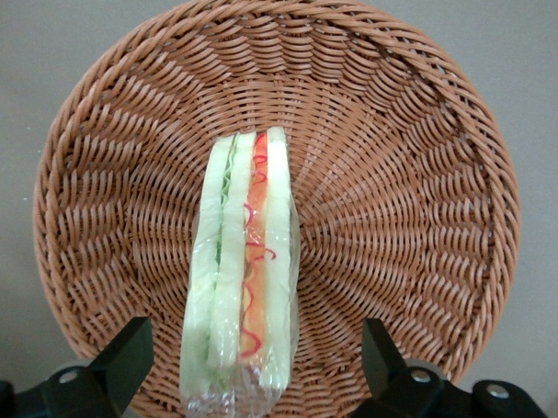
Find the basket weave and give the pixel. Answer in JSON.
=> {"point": [404, 196]}
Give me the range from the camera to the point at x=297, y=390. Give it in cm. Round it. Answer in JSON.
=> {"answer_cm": 26}
